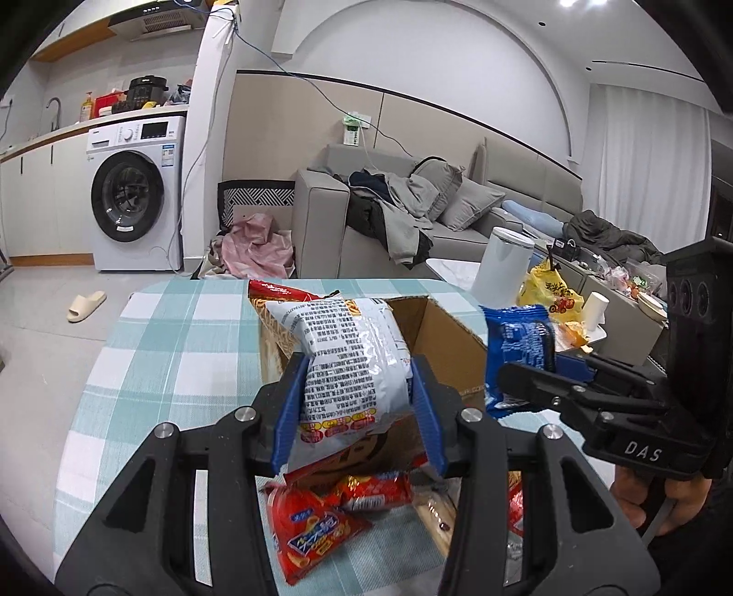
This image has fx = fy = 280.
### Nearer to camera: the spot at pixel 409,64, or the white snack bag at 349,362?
the white snack bag at 349,362

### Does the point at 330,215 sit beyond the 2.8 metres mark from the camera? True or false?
false

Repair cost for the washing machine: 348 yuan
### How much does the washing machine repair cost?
The washing machine repair costs 348 yuan.

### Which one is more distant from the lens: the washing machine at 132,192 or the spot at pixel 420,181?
the spot at pixel 420,181

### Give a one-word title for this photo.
Snacks

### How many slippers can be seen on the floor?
There is one slipper on the floor.

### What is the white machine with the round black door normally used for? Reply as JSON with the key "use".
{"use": "washing clothes"}

